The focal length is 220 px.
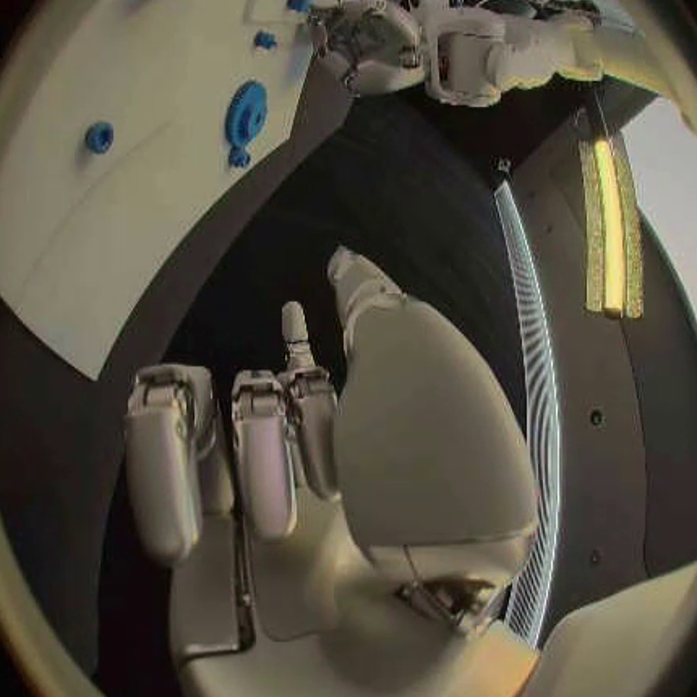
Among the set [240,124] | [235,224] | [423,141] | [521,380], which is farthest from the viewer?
[423,141]

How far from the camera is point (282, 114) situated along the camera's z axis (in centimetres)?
24.0

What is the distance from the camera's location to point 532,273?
1.271 m

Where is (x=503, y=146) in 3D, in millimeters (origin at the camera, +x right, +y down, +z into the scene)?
(1693, -1792, 1646)

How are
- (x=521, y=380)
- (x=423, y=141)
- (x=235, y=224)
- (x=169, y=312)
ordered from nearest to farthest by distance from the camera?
(x=169, y=312)
(x=235, y=224)
(x=521, y=380)
(x=423, y=141)

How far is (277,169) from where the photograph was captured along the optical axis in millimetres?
359

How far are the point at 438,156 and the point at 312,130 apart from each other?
1731 millimetres

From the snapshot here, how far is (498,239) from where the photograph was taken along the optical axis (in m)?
1.558

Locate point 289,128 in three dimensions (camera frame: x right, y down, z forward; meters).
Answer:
(-0.101, -0.295, 0.289)

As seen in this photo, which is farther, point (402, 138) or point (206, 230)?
point (402, 138)

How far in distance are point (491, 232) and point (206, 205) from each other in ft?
6.641

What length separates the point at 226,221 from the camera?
279mm

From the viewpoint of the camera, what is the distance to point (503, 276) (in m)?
1.369

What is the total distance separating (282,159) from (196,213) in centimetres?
23.7

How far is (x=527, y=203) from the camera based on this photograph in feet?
4.800

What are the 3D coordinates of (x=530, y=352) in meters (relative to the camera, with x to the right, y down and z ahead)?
(1.184, 0.020, 1.125)

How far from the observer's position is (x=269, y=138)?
25.3cm

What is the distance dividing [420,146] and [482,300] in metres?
1.169

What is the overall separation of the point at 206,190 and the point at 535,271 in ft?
6.303

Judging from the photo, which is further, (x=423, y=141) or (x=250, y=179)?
(x=423, y=141)

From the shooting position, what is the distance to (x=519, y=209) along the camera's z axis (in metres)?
1.541

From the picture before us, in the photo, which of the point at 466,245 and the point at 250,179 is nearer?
the point at 250,179

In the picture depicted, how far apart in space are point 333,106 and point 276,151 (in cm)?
24.6
